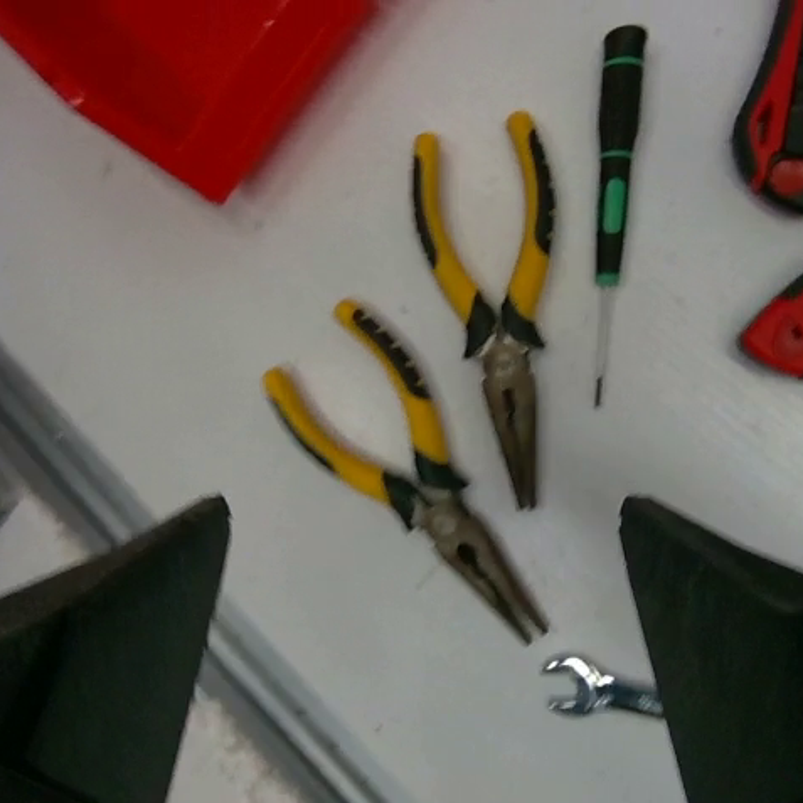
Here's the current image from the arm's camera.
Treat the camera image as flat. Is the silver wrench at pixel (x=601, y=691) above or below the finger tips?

Below

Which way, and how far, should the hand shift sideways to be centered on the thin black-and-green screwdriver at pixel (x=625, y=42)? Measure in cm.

7.8 cm right

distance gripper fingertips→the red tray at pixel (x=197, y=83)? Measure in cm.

26.9 cm

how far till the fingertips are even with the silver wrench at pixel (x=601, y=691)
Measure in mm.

11 mm

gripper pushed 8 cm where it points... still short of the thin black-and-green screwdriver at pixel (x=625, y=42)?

Yes

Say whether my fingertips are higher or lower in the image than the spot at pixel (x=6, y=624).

Higher

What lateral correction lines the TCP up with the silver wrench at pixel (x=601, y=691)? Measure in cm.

7.3 cm right

